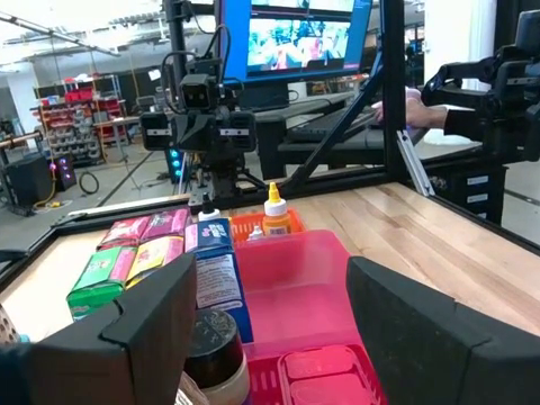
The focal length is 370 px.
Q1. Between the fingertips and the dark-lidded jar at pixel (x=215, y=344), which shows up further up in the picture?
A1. In the picture, the fingertips appear further up.

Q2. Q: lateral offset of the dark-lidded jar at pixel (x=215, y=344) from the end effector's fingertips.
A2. For the dark-lidded jar at pixel (x=215, y=344): 2.2 cm to the left.

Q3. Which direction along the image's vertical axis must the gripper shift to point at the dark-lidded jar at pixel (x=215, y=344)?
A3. Looks like down.

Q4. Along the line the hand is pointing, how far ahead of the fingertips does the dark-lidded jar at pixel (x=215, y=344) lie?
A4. Around 4.2 cm forward.

